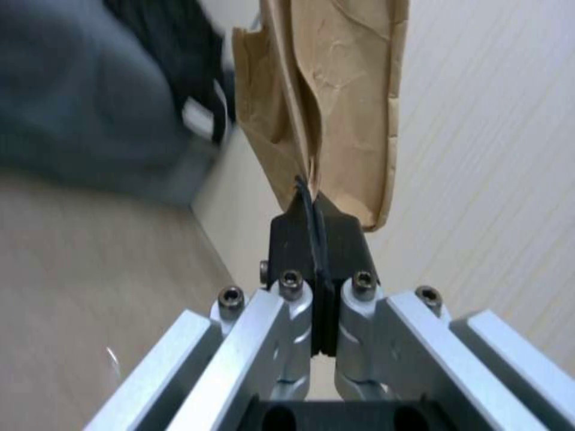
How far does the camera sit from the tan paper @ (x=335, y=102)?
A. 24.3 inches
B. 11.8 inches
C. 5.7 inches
C
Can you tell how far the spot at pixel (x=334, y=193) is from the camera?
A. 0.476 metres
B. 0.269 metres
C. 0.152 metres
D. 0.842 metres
C
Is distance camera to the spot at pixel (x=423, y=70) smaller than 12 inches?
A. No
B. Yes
A
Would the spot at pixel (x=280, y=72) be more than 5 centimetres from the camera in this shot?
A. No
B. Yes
B
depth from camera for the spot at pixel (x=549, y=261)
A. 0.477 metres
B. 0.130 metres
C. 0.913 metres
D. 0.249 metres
A
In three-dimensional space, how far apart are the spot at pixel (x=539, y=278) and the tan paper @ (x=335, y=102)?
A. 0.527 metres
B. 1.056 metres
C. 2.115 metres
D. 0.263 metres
A
